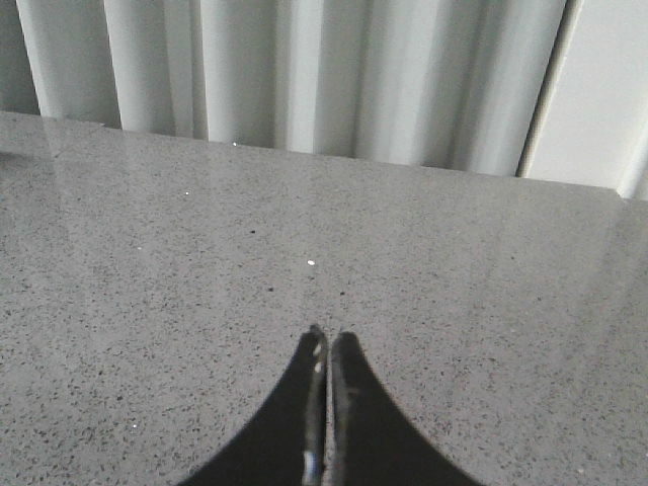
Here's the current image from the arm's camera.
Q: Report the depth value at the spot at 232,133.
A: approx. 27.1 in
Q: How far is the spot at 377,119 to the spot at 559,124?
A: approx. 8.8 in
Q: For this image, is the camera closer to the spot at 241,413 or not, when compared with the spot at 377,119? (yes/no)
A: yes
